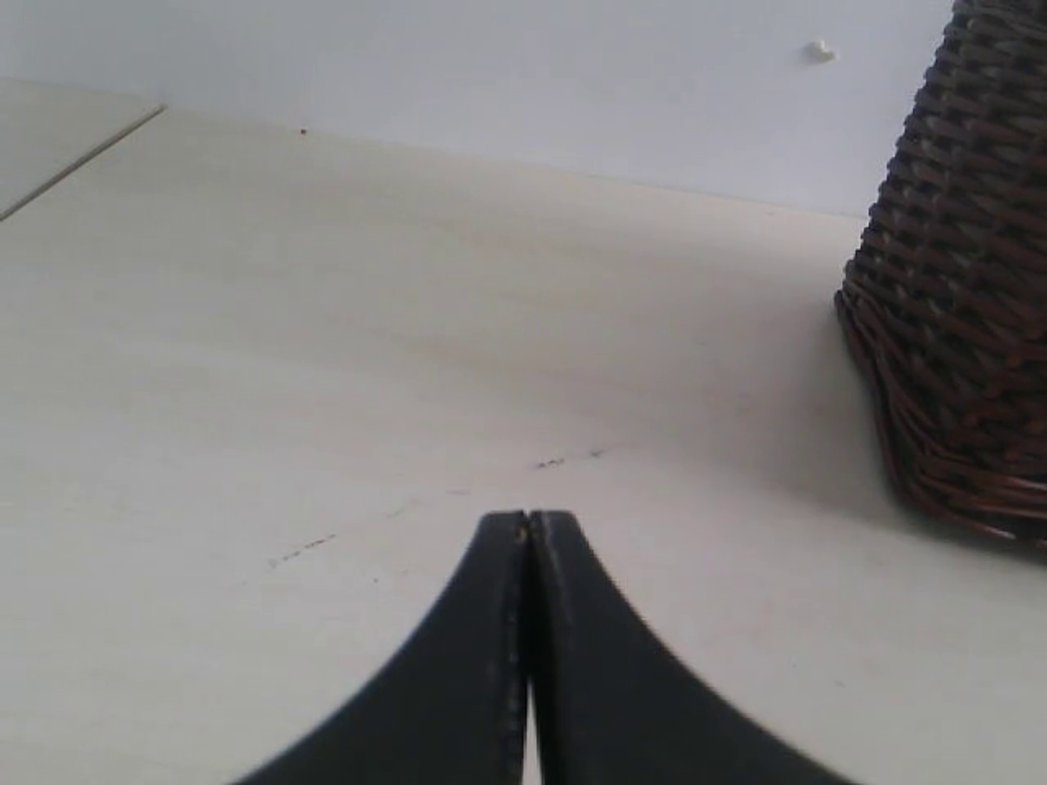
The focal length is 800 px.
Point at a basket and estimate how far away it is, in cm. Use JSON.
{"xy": [966, 278], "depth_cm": 35.3}
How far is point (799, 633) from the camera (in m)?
0.314
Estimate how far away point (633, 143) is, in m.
0.636
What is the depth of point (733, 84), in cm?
60.0
